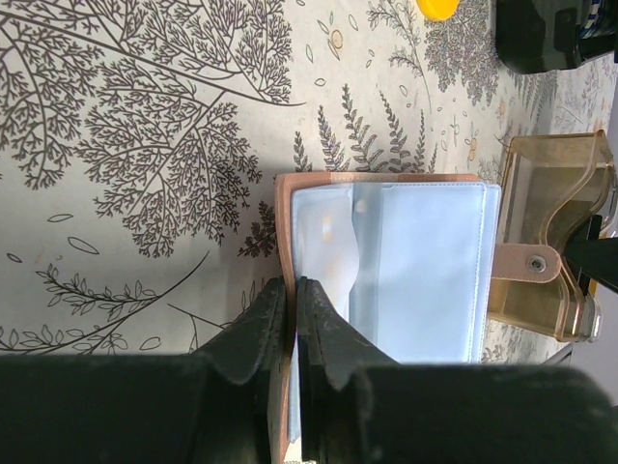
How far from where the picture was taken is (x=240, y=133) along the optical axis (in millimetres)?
147

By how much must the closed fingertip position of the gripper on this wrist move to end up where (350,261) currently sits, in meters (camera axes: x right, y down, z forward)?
(0.024, -0.007, 0.038)

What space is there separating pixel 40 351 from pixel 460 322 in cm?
17.8

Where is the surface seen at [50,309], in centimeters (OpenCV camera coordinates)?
(-6.9, 2.1, 10.8)

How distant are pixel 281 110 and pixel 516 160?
27.1 cm

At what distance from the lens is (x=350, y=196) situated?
0.599 feet

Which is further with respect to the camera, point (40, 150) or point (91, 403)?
point (40, 150)

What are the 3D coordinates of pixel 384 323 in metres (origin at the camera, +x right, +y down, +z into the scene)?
(0.037, 0.044, 0.202)

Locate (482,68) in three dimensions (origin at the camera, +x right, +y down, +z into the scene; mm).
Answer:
(122, -115, 294)

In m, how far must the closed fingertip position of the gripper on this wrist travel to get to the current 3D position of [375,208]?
0.062

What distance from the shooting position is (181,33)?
0.125 metres

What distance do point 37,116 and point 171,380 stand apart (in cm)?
9.7

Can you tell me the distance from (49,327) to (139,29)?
0.281 ft

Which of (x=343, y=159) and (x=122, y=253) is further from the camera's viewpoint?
(x=343, y=159)

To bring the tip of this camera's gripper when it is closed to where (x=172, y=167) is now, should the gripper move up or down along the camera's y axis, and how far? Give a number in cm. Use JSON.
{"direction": "up", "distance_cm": 4.0}

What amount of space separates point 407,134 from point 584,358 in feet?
2.392

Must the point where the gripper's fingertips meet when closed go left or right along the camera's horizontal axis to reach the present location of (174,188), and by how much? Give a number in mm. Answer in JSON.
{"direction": "left", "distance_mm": 37}

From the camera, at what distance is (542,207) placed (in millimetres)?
343

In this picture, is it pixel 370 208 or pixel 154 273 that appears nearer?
pixel 154 273

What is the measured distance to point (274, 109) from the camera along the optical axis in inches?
6.18

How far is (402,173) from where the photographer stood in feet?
0.763

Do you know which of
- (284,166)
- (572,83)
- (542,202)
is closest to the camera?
(284,166)

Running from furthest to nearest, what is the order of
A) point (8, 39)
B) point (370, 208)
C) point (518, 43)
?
point (518, 43) > point (370, 208) > point (8, 39)

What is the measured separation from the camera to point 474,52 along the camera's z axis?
0.918ft

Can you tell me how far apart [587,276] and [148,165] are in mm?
411

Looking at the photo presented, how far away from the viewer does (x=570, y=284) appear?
1.205 feet

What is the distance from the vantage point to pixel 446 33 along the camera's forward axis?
0.248 meters
